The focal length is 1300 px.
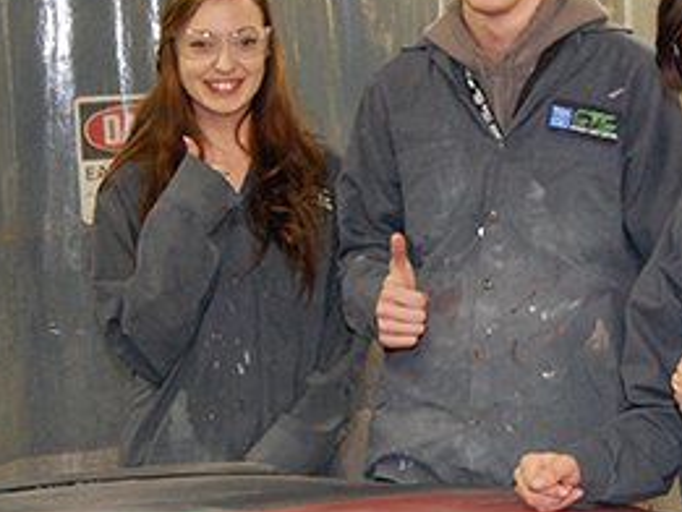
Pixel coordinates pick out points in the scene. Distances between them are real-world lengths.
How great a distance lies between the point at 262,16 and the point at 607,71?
71 cm

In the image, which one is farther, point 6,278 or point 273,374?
point 6,278

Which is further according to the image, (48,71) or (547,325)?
(48,71)

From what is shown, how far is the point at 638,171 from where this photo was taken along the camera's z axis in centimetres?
192

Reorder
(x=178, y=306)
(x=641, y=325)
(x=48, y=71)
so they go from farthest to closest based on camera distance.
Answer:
(x=48, y=71) → (x=178, y=306) → (x=641, y=325)

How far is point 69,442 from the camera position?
3645 millimetres

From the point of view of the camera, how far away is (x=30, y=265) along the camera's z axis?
358 cm

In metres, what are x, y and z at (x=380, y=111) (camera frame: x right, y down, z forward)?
(0.06, -0.23, 2.10)

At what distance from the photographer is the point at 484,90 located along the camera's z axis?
1999mm

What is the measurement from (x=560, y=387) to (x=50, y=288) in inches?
79.7

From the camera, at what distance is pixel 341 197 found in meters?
2.14

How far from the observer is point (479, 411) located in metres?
1.94

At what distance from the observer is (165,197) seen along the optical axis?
2238 millimetres

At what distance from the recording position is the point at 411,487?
1.70m

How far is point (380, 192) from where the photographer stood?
6.90 ft

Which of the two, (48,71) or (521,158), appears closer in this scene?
(521,158)

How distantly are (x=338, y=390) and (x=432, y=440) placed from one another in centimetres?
42

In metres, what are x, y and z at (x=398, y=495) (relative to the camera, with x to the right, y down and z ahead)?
(0.07, 0.30, 1.61)

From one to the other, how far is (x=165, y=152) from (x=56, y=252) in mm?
1324

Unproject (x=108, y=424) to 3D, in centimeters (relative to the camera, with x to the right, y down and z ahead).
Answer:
(-64, 47, 367)

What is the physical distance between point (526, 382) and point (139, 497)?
0.63 metres

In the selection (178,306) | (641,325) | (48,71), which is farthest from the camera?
(48,71)

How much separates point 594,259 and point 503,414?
27 centimetres
